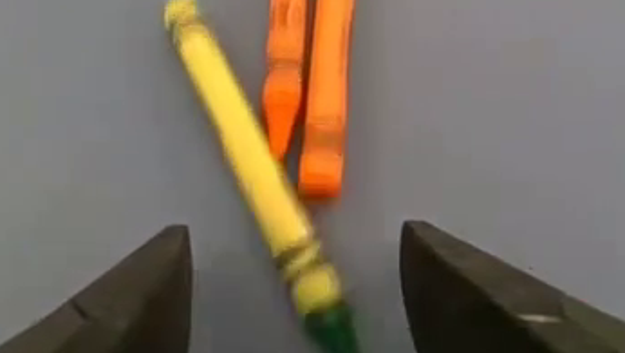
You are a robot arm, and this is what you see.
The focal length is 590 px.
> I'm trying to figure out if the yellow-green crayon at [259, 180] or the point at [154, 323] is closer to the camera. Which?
The point at [154, 323] is closest.
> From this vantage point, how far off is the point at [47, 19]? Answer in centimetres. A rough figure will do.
14 centimetres or so.
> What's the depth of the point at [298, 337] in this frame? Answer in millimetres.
Estimated at 111 millimetres.
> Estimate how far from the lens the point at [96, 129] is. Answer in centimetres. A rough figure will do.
Depth: 13 centimetres.
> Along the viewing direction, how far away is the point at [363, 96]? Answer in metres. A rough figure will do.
Roughly 0.14 metres from the viewpoint.
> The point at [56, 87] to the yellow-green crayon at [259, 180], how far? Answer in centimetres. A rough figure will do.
Somewhere around 5 centimetres.
